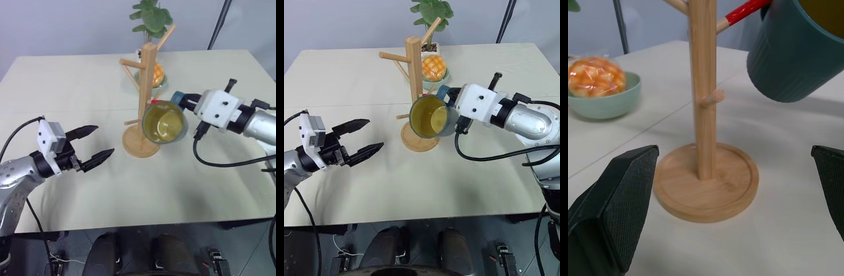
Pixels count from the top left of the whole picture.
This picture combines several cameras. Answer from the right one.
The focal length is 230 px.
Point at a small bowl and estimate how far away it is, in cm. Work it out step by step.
Pixel: (602, 101)
Opposite edges: (569, 106), (640, 90)
Apparent span = sqrt((640 - 569)^2 + (106 - 90)^2) = 73 px
Real span: about 11.9 cm
Depth = focal length * real span / apparent span = 230 * 11.9 / 73 = 37.5 cm
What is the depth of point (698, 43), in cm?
19.2
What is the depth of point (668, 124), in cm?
39.9
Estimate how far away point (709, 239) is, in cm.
22.2
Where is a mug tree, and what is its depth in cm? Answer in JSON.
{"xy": [704, 90], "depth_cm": 21.2}
